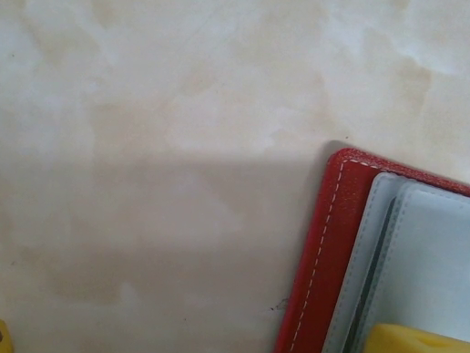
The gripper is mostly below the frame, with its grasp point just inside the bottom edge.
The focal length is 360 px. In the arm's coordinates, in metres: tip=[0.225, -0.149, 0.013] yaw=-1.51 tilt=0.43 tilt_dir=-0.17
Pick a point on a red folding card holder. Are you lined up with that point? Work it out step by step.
Red folding card holder: at (352, 170)
Where the gripper would land: (186, 333)
Error right in the image ≈ 0.043 m
Error up in the image ≈ 0.045 m
Image right, in the arm's axes = (cos(yaw), sin(yaw)) = (cos(-1.51), sin(-1.51)) = (0.061, -0.998)
Image up, in the arm's axes = (-sin(yaw), cos(yaw)) = (0.998, 0.061)
Move = error right × image right + error up × image up = 0.043 × (0.061, -0.998) + 0.045 × (0.998, 0.061) = (0.048, -0.040) m
Goal = tip + move = (0.225, -0.149) + (0.048, -0.040) = (0.273, -0.189) m
Length of the move = √(0.048² + (-0.040)²) = 0.062 m
Lined up (within 0.02 m)? 0.062 ≥ 0.02, so no
